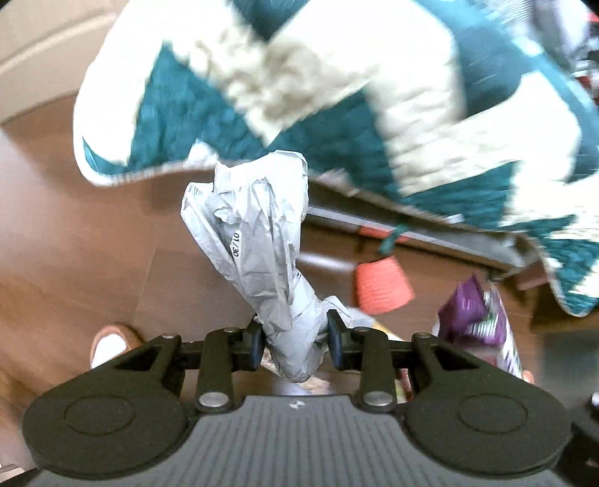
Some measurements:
| distance camera to the wooden floor at (75, 232) | 43cm |
| larger camera distance the spot at pixel (409, 254) or the crumpled grey paper wad at (258, 240) | The spot at pixel (409, 254) |
| camera range to the spot at pixel (301, 463) | 4cm |
| the spot at pixel (350, 363) vs the spot at pixel (437, 203) farther | The spot at pixel (437, 203) |
| the spot at pixel (152, 84) camera distance | 17cm |
| the spot at pixel (312, 173) depth estimate | 27cm |
| the spot at pixel (197, 266) distance from viewpoint | 44cm |
